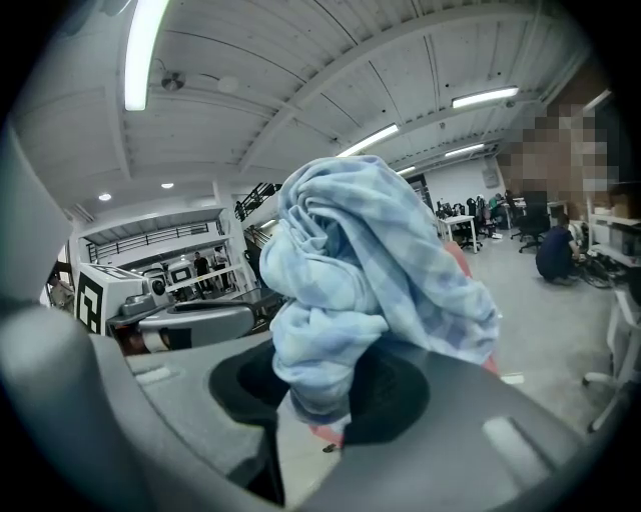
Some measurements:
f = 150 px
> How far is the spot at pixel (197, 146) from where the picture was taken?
1.61 metres
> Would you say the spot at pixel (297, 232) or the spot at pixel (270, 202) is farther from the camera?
the spot at pixel (270, 202)
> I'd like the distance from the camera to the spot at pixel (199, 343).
0.10 metres
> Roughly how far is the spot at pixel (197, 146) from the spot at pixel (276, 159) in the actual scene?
1.55 metres
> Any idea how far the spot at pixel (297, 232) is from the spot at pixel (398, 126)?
2.95 metres
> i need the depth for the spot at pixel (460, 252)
0.52 metres
